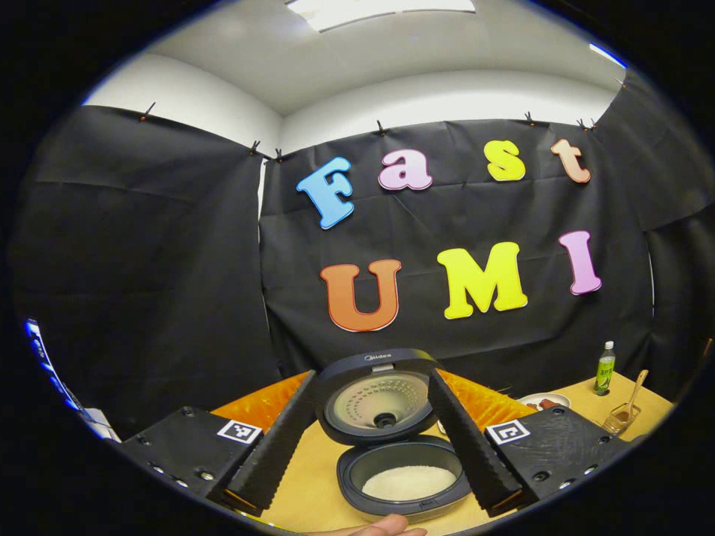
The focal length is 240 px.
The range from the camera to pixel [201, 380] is 624 mm.
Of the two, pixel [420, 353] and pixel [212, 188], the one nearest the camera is pixel [420, 353].
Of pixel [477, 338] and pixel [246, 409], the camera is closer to pixel [246, 409].
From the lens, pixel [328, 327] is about 943 mm away.
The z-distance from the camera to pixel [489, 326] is 810 mm.
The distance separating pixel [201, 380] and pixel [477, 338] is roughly 1071 mm.
